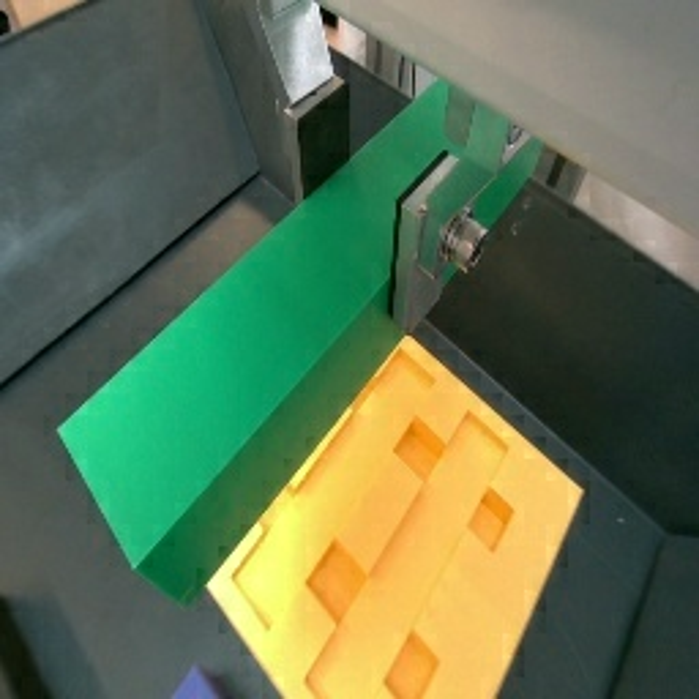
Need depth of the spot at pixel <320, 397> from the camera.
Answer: 5 in
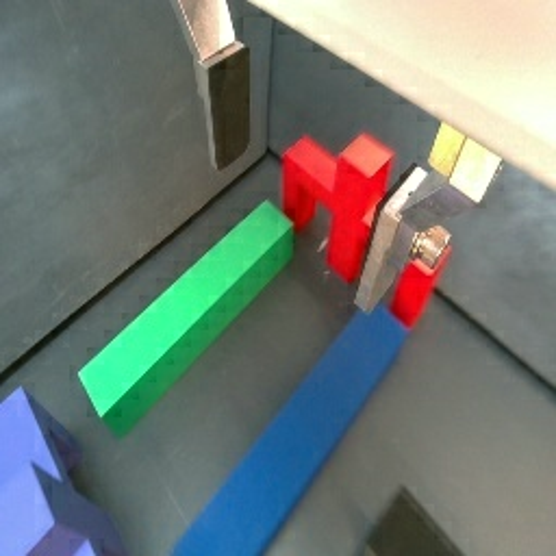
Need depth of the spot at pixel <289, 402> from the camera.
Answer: 9 in
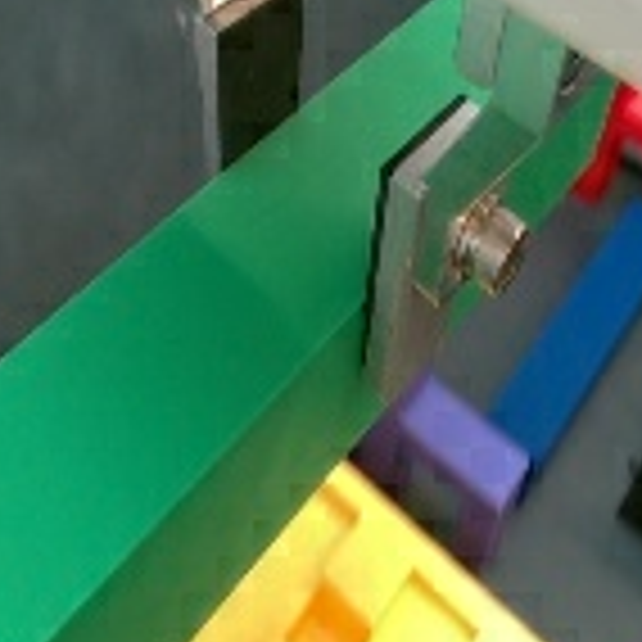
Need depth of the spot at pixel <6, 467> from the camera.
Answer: 4 in
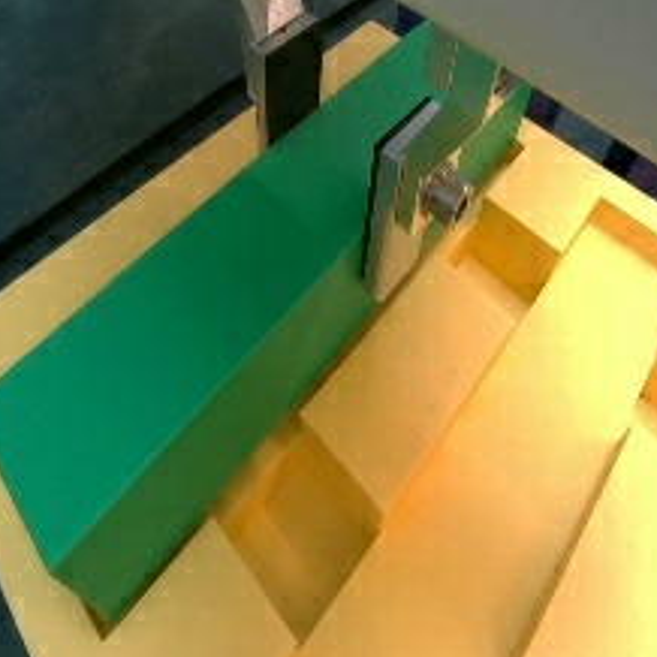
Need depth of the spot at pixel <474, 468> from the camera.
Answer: 6 in
